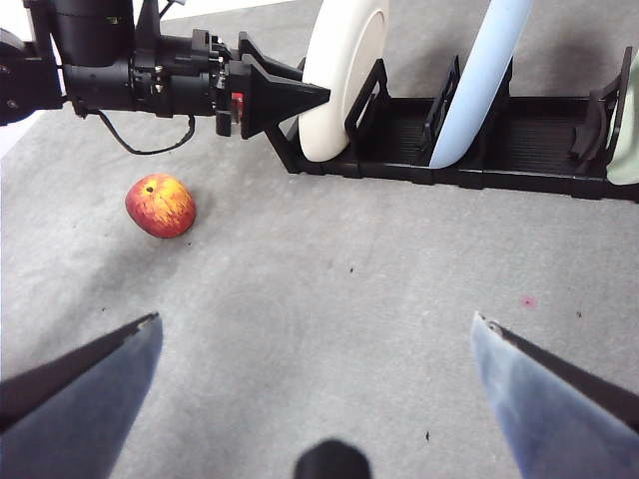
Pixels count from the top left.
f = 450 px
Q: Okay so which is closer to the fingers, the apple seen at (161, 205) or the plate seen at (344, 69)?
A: The plate
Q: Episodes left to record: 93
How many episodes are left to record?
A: 93 episodes
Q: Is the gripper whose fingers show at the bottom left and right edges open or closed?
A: Open
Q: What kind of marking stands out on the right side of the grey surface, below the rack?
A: A small pinkish-red spot
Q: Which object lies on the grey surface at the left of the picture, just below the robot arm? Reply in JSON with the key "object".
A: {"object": "apple"}
